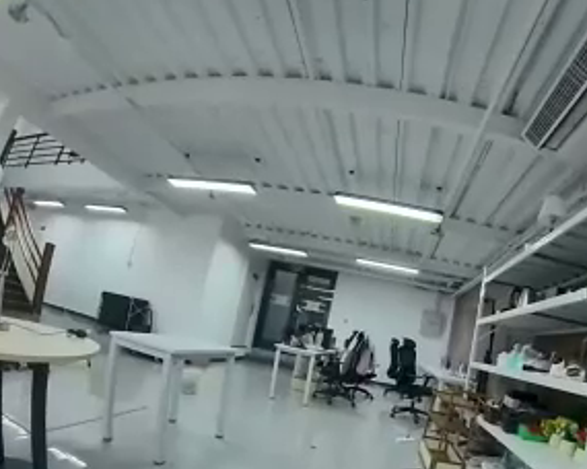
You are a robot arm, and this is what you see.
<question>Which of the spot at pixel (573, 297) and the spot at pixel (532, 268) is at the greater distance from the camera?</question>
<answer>the spot at pixel (532, 268)</answer>
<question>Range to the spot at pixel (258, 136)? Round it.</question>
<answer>3.6 meters</answer>
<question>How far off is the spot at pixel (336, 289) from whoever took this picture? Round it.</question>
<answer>5.6 meters</answer>
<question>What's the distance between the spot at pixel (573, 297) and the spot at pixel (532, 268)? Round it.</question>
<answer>1.1 meters</answer>
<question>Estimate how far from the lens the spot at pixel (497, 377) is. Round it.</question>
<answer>2.6 meters</answer>
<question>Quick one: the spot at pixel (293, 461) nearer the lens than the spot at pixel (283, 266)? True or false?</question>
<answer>true</answer>
